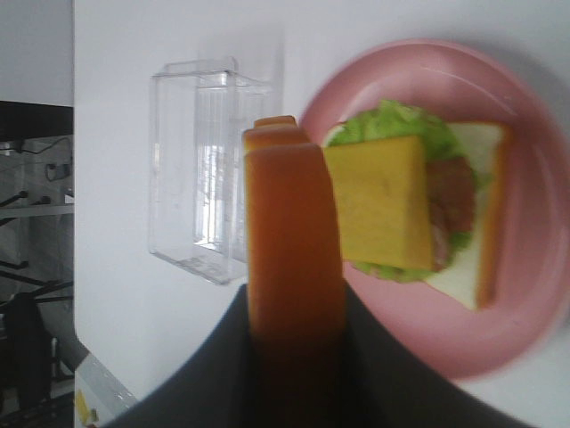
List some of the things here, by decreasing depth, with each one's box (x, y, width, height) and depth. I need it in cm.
clear plastic container: [150, 58, 126, 226], 47.9 cm
pink plate: [301, 39, 269, 340], 27.7 cm
sandwich: [322, 100, 190, 209], 26.2 cm

